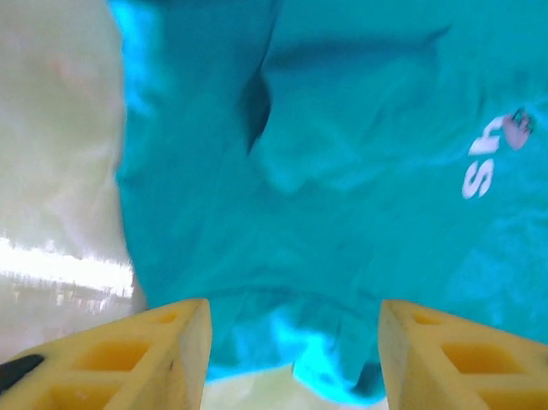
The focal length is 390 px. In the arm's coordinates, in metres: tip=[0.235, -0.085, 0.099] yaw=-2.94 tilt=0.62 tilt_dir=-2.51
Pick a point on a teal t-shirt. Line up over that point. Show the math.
Teal t-shirt: at (310, 29)
Going straight down, the gripper lands at: (183, 195)
Gap right in the image ≈ 0.062 m
Gap up in the image ≈ 0.070 m
Image right, in the arm's axes = (cos(yaw), sin(yaw)) = (cos(-2.94), sin(-2.94)) = (-0.980, -0.200)
Image up, in the arm's axes = (-sin(yaw), cos(yaw)) = (0.200, -0.980)
Move = gap right · image right + gap up · image up = 0.062 · (-0.980, -0.200) + 0.070 · (0.200, -0.980) = (-0.047, -0.081) m
Goal = tip + move = (0.235, -0.085) + (-0.047, -0.081) = (0.188, -0.166) m
Length of the move = √((-0.047)² + (-0.081)²) = 0.094 m
Lined up to begin with (within 0.02 m)? 0.094 ≥ 0.02, so no
